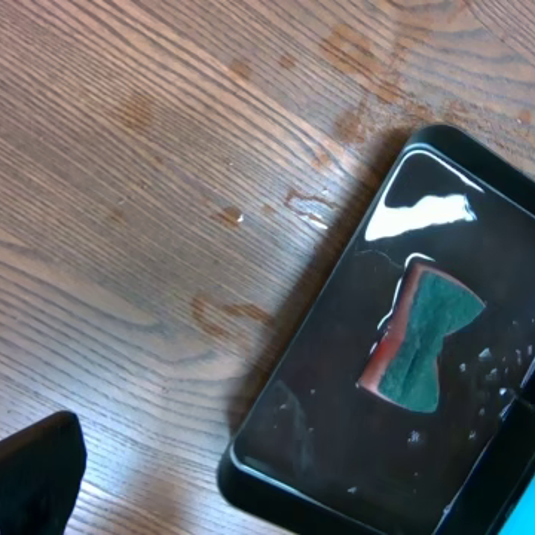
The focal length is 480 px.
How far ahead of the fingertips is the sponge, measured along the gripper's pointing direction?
Roughly 22.5 cm
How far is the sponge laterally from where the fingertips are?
8.4 cm to the right
